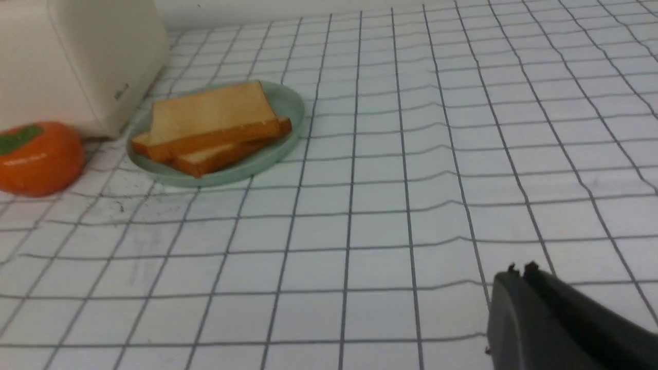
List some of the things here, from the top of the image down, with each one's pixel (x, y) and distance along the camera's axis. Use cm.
white box: [87, 66]; 45.0 cm
green plate: [285, 101]; 51.8 cm
bread slice: [242, 112]; 44.6 cm
bread slice: [140, 143]; 46.1 cm
orange persimmon: [38, 159]; 42.0 cm
bread slice: [197, 164]; 40.9 cm

